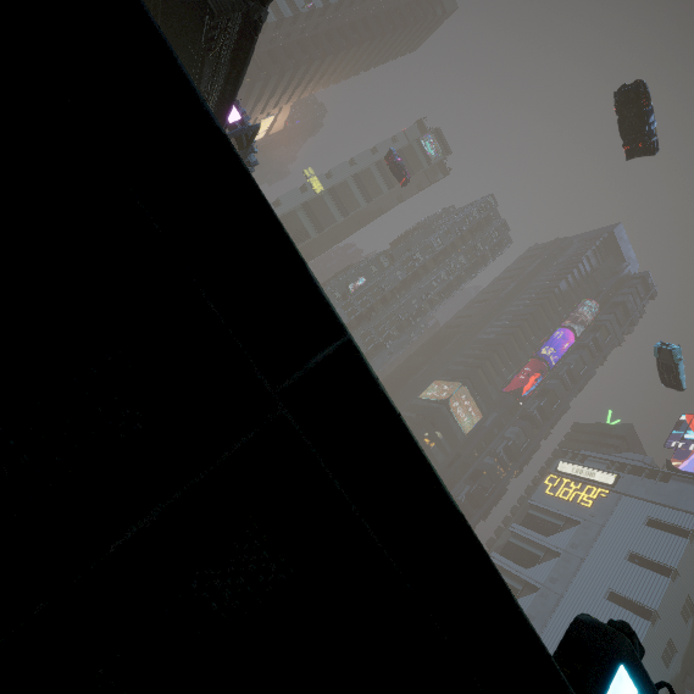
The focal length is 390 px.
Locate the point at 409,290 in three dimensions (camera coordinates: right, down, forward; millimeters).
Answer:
(11603, -10545, 72748)

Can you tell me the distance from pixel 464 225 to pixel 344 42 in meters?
39.1

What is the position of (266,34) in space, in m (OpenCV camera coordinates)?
(-11.79, -45.83, 55.50)

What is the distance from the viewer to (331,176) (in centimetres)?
7043

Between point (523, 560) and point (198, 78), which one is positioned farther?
point (523, 560)

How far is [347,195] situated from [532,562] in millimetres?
65378

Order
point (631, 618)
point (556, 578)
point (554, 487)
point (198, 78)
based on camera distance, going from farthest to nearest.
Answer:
1. point (554, 487)
2. point (556, 578)
3. point (631, 618)
4. point (198, 78)

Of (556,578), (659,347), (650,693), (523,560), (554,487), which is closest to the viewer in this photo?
(650,693)

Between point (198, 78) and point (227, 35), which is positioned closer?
point (227, 35)

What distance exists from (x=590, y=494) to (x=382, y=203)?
61.1 m

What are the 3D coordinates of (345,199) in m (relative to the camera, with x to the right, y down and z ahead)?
(-0.21, -26.25, 68.41)

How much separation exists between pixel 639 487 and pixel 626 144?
54862 mm

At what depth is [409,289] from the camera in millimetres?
72740

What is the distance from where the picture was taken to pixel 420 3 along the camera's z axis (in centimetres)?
7432

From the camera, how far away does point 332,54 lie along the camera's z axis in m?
64.6

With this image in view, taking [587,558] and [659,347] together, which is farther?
[587,558]

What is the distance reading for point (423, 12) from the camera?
74948 mm

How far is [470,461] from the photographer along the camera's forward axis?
7425 centimetres

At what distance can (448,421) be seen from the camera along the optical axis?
248 ft

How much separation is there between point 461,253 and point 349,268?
898 inches

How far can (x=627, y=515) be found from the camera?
56971 mm

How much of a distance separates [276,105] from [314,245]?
2847cm

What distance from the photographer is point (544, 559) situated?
192 ft
